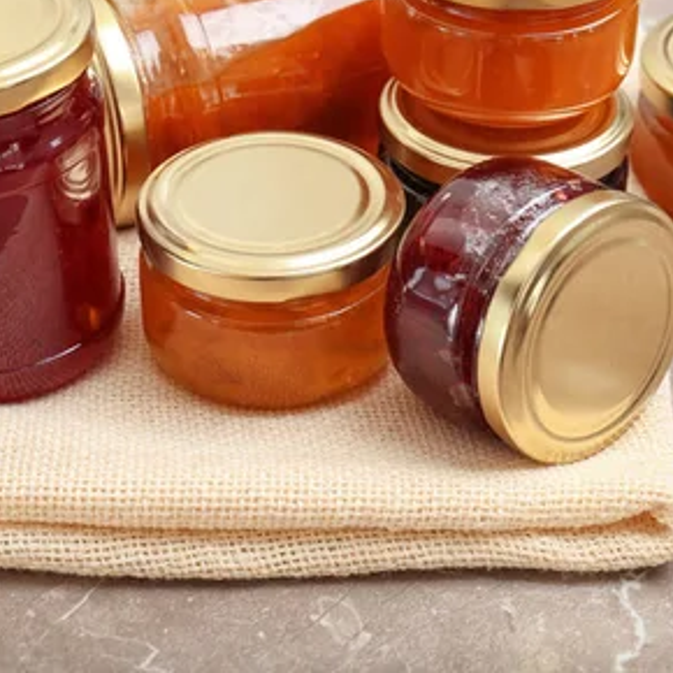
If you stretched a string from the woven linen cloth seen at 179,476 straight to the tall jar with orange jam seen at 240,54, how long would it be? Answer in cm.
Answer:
~14.1 centimetres
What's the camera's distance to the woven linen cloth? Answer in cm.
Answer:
It's 71.2 centimetres away.
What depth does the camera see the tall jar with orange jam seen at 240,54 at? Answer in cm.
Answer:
That's 79.9 centimetres.
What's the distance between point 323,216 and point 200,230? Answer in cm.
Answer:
That's roughly 3.3 centimetres.
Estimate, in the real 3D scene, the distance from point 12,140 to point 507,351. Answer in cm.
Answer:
approx 13.3 centimetres
